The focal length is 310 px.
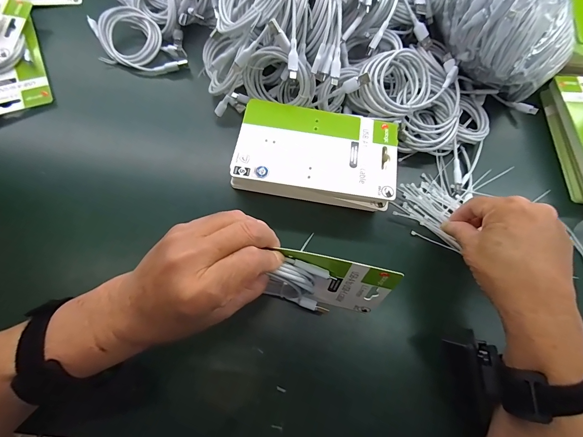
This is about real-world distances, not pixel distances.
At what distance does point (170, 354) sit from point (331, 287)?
0.168 meters

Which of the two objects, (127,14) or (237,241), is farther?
(127,14)

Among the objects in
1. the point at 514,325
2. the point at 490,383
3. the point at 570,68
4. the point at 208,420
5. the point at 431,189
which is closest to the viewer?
the point at 514,325

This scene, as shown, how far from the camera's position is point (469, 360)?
278 mm

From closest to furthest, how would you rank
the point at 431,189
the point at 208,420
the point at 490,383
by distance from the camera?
1. the point at 490,383
2. the point at 208,420
3. the point at 431,189

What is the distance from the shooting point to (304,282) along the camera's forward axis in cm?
27.0

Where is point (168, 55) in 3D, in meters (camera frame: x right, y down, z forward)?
(-0.175, -0.234, 0.437)

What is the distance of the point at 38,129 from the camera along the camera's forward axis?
430 mm

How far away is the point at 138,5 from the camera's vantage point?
434 mm

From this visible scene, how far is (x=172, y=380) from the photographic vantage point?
0.310 meters

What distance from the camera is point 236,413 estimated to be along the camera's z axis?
0.309 metres

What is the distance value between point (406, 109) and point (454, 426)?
0.330 metres

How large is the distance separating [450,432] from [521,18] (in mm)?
398

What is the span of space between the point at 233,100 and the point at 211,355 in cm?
30.8

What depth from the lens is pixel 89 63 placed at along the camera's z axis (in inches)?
16.74

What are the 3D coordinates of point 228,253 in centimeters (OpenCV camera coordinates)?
(-4.4, 2.3, 21.9)

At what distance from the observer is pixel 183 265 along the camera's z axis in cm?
20.5

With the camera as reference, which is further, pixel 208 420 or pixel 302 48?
pixel 302 48

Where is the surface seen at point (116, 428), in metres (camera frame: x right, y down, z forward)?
(-0.155, 0.185, 0.290)

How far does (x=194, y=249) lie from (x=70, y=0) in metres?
0.500

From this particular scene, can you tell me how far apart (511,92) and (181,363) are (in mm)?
519

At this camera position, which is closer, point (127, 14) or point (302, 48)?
point (302, 48)

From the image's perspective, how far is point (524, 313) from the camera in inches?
9.45
